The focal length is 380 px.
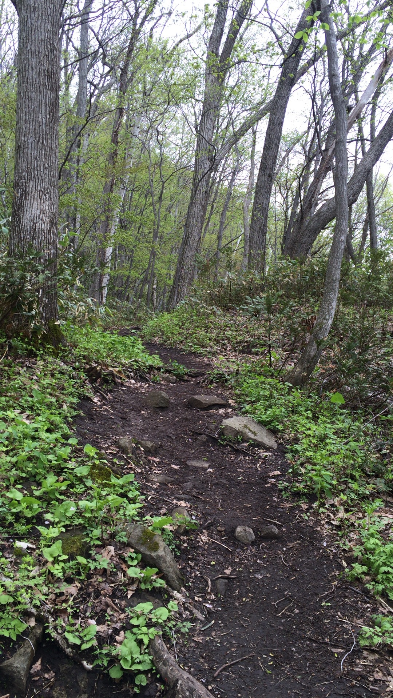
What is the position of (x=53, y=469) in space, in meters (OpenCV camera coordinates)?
(-1.06, 0.89, 2.86)

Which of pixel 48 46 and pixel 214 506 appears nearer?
pixel 214 506

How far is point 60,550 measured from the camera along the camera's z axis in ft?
6.89

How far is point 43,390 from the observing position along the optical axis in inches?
156

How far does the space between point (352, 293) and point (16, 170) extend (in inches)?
281

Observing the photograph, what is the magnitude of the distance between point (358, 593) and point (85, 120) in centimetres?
1097

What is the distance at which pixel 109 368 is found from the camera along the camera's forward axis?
566 centimetres

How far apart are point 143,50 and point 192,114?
734 centimetres

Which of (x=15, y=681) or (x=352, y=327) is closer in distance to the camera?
(x=15, y=681)

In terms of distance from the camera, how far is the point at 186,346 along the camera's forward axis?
8539 mm

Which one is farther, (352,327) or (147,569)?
(352,327)

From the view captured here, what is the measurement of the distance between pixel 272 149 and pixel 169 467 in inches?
391

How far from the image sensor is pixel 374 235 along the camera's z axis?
472 inches

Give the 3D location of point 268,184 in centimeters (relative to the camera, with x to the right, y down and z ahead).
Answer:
(209, -476, 1113)

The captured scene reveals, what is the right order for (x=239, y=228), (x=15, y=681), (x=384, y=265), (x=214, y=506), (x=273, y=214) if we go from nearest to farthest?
(x=15, y=681) < (x=214, y=506) < (x=384, y=265) < (x=273, y=214) < (x=239, y=228)

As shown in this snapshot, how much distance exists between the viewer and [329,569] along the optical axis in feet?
9.07

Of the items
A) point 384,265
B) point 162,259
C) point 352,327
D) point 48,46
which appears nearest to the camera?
point 48,46

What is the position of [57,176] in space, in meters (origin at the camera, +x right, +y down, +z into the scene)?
(-1.75, -2.17, 4.85)

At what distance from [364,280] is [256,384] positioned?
16.4 feet

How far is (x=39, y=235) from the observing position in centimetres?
472

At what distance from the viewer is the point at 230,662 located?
80.4 inches

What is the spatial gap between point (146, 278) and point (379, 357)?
61.9ft

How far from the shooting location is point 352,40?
8336 mm
